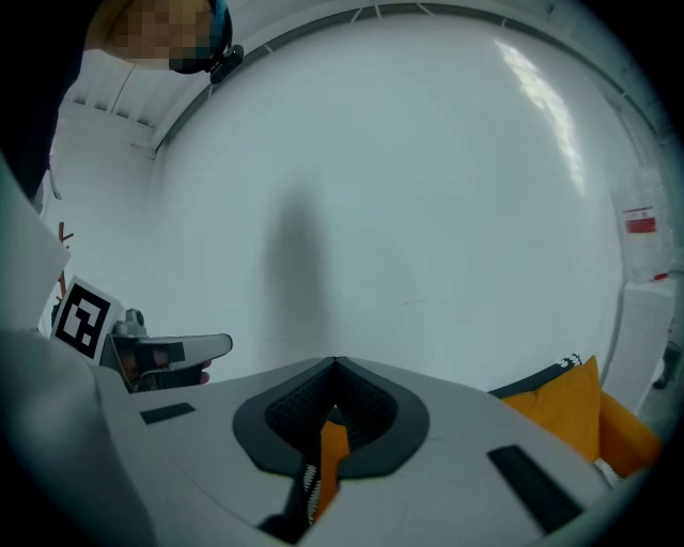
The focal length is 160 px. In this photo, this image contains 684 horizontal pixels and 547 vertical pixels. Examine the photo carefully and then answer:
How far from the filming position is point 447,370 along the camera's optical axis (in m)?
0.374

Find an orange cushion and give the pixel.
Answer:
[577, 411]

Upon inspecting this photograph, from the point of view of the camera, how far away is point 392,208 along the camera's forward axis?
1.304 feet

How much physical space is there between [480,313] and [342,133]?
67.3cm

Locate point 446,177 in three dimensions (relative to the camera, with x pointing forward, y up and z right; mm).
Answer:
(345, 263, 279)

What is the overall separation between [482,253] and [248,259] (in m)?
0.752

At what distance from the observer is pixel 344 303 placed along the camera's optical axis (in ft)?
1.501

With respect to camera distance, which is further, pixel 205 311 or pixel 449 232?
pixel 205 311

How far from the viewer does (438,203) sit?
359mm

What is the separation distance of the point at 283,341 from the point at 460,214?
67.4 cm

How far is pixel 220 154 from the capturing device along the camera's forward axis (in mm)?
600

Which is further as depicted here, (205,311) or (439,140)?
(205,311)

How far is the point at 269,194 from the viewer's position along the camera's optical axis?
514 mm

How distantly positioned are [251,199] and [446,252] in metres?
0.681

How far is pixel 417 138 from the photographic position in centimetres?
35.4

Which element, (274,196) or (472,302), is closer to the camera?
(472,302)

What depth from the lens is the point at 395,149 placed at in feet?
1.237

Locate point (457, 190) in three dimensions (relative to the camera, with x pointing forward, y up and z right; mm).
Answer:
(339, 225, 306)
